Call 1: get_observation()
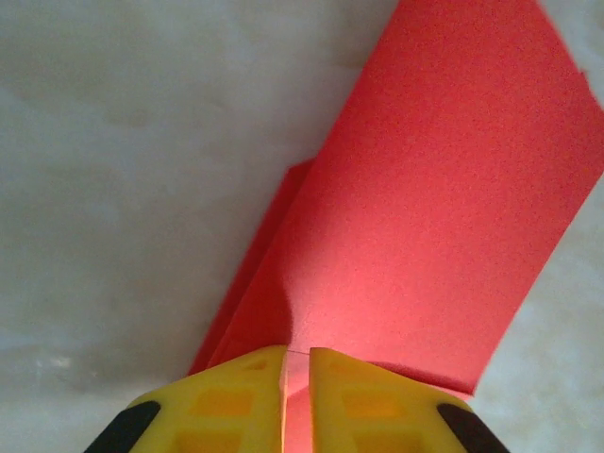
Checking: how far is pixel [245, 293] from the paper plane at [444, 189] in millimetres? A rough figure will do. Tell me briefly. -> Around 64 millimetres.
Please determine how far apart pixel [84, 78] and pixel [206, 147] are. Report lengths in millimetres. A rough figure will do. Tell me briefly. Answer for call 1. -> About 28 millimetres, straight-line.
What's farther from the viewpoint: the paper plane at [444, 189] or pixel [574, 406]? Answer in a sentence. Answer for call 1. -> I'd go with pixel [574, 406].
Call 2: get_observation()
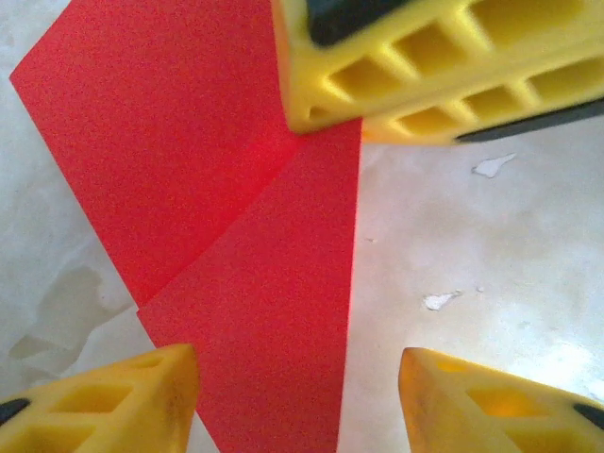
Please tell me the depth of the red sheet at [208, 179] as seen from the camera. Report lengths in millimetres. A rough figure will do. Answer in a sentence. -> The depth is 129 millimetres.
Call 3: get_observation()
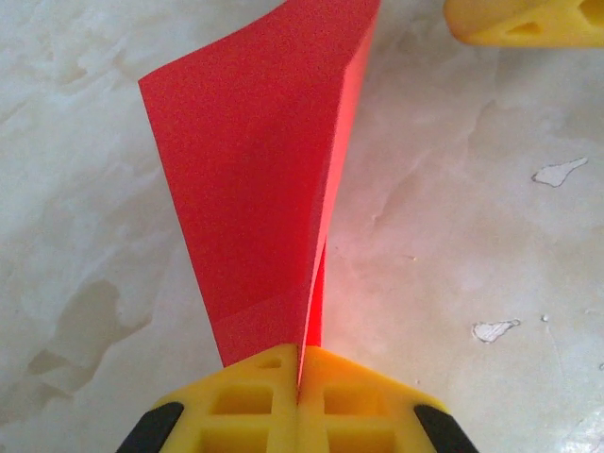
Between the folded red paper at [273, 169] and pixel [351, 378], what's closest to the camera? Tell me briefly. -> pixel [351, 378]
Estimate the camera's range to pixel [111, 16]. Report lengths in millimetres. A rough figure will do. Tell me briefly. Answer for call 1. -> Estimated at 76 millimetres.
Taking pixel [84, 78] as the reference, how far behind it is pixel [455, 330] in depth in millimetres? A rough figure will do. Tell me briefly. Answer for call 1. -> Roughly 46 millimetres.
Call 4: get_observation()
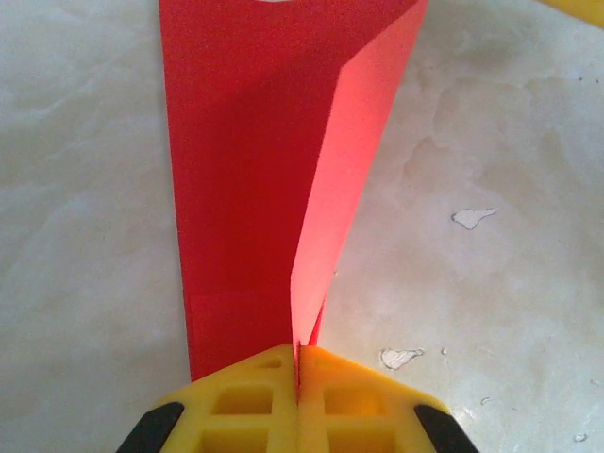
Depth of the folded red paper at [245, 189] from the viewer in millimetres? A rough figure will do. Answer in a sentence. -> Its depth is about 105 millimetres.
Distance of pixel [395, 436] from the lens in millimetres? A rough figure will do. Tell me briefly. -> Around 57 millimetres.
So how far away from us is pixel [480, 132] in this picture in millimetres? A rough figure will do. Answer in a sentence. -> The depth is 133 millimetres.
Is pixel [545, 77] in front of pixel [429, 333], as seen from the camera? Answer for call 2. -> yep
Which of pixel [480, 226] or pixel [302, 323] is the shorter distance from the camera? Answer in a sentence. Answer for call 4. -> The closer one is pixel [302, 323].
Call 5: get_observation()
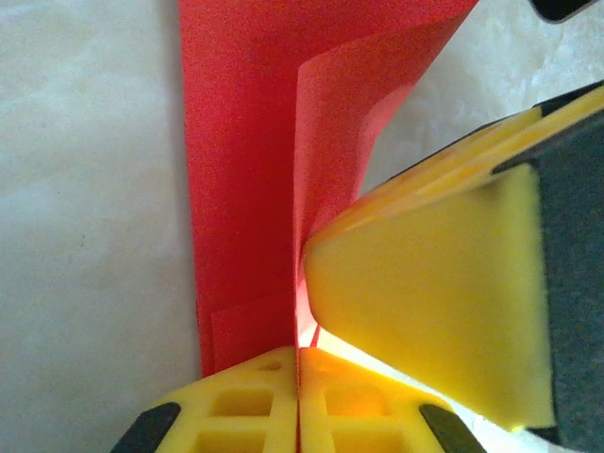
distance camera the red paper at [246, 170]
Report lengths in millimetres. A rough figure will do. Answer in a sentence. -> It's roughly 87 millimetres from the lens.
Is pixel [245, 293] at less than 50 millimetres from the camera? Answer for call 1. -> nope
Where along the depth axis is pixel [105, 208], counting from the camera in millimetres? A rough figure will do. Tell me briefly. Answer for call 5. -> Maybe 71 millimetres.
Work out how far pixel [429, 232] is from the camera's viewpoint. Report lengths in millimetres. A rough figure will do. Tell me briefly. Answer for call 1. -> Roughly 109 millimetres from the viewpoint.
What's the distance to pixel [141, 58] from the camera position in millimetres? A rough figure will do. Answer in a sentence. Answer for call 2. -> It's roughly 133 millimetres from the lens.
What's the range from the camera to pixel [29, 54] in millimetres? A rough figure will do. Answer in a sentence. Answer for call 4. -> Its depth is about 110 millimetres.
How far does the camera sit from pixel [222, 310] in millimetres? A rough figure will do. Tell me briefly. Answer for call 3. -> 118 millimetres.
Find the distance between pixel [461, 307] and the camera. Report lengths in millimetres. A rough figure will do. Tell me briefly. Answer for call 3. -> About 107 millimetres from the camera.
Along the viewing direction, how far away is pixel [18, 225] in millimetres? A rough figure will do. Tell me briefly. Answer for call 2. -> About 139 millimetres.
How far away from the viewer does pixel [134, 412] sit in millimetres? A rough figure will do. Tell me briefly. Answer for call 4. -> Depth: 88 millimetres.
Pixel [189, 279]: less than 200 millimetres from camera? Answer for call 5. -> yep
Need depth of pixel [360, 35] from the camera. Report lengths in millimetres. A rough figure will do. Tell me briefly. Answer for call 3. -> 138 millimetres or so.
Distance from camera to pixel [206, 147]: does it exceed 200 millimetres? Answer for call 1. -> nope
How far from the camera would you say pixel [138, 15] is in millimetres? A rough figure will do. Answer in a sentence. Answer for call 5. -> It's 75 millimetres away.
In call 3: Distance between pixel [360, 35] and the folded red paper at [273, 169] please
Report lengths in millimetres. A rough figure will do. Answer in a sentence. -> That's roughly 62 millimetres.
